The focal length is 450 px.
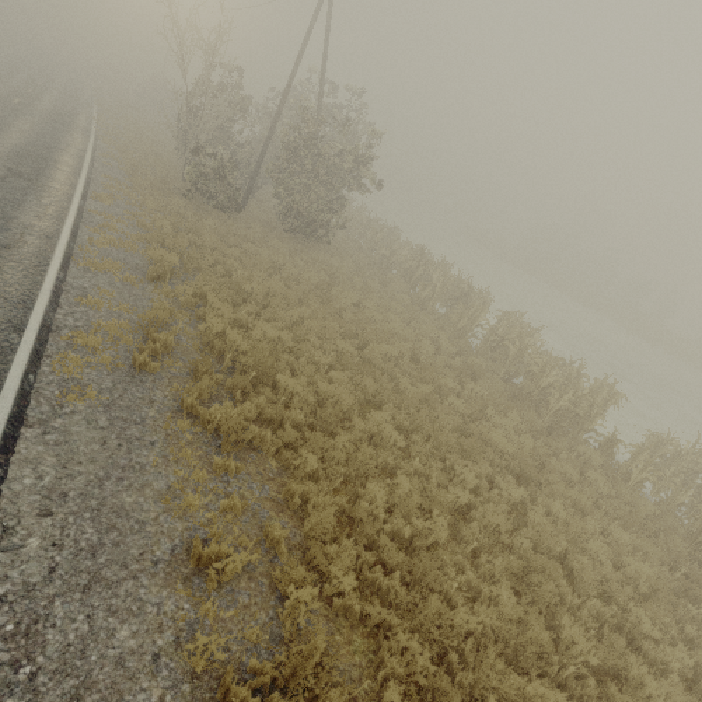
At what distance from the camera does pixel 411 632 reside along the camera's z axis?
18.6ft

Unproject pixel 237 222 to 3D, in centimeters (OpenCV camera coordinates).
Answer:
(-494, -560, 1919)

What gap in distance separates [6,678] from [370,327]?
38.2 ft

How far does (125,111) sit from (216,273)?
1243 inches

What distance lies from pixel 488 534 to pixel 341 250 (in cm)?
1648

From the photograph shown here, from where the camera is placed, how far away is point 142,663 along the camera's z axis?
165 inches

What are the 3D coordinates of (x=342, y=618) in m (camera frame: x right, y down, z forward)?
(-0.11, 3.33, 5.63)

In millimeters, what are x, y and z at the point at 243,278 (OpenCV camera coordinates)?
(-3144, -2122, 12868)

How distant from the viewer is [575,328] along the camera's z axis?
32633 mm

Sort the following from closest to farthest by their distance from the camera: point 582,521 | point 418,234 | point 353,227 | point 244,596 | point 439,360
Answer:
point 244,596 < point 582,521 < point 439,360 < point 353,227 < point 418,234

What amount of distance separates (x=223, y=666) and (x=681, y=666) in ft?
22.4

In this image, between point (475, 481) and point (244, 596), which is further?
point (475, 481)

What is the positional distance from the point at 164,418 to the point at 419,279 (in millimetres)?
16392

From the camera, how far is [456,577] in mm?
6925

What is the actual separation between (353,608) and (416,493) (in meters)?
2.56

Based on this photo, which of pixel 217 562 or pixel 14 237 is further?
pixel 14 237

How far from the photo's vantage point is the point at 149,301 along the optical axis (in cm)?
1029

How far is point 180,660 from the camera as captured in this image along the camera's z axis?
4.22 m

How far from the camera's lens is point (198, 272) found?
13148mm

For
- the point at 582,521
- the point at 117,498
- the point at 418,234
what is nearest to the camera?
the point at 117,498

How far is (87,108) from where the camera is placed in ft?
99.8

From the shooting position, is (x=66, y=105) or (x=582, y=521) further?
(x=66, y=105)
